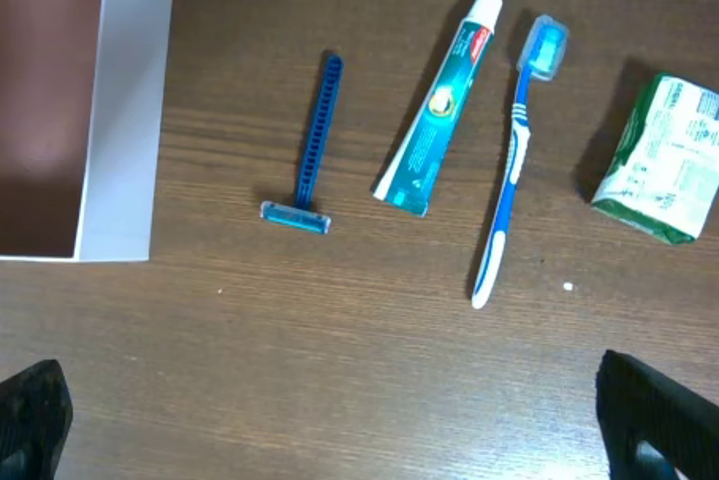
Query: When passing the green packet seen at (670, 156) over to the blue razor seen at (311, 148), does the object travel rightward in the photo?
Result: no
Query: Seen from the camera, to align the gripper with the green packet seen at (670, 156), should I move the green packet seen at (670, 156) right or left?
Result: left
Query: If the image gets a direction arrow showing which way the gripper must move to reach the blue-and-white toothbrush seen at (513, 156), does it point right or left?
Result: right
